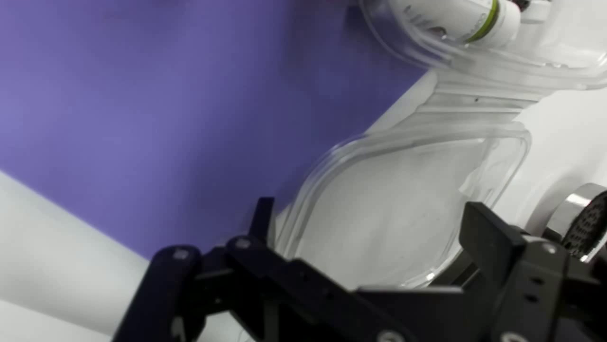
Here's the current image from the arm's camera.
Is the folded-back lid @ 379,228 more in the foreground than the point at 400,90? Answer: no
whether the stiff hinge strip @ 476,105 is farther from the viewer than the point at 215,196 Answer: yes
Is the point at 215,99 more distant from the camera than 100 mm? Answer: yes
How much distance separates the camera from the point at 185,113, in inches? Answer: 5.4 in
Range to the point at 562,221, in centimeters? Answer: 30.8 cm
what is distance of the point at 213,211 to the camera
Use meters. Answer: 0.161 m
